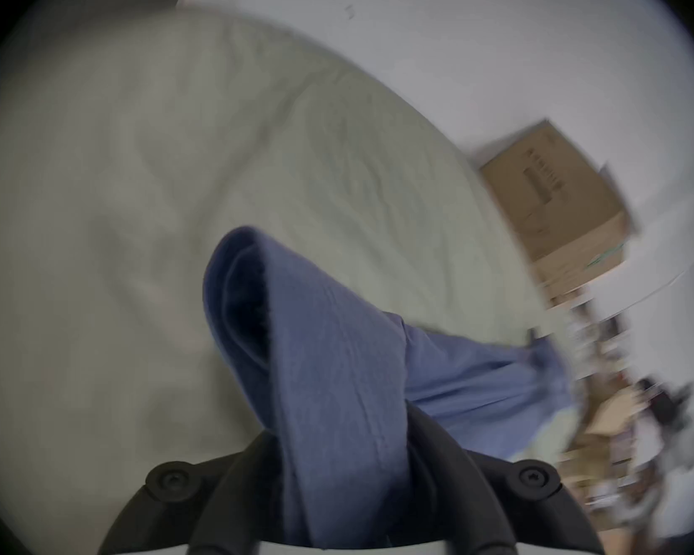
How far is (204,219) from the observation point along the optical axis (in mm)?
131

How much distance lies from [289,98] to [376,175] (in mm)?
161

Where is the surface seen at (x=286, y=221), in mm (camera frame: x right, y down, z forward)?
(-44, -41, 166)

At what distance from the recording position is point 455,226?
0.36 meters

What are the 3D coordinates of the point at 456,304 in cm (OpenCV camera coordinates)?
(12.1, 3.0, 24.6)

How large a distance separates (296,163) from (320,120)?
0.392ft

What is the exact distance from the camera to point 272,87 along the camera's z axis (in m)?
0.25

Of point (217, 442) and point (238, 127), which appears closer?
point (217, 442)

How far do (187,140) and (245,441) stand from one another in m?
0.21

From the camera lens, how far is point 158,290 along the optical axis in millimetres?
100

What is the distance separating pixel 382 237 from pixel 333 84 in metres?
0.40

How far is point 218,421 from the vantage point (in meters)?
0.09

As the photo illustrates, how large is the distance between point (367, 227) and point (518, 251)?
2.371ft

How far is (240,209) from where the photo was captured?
0.486ft

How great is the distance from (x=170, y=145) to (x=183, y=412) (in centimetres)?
18.2

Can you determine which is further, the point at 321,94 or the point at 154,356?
the point at 321,94

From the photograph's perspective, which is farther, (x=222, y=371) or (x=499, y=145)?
(x=499, y=145)

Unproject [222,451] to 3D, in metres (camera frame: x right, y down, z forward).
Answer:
(-0.061, 0.084, 0.085)

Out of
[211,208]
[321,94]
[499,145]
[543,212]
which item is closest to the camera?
[211,208]

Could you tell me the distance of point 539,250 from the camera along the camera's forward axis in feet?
2.28

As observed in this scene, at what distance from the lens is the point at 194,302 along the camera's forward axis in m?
0.11

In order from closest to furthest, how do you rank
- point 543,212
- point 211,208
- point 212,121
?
point 211,208, point 212,121, point 543,212

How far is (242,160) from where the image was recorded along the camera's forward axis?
0.17 m
